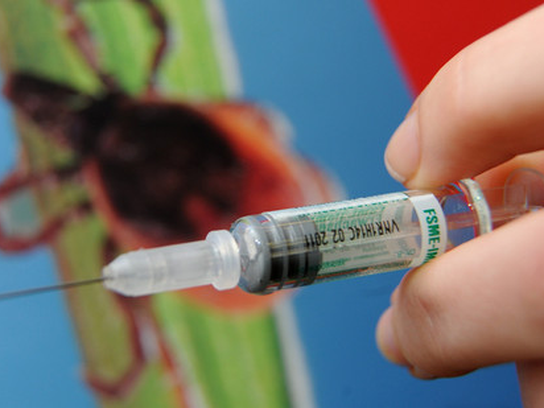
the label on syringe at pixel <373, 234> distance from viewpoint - 11.3cm
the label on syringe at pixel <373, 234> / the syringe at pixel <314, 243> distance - 0.7cm
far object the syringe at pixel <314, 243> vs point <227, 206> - point <227, 206>
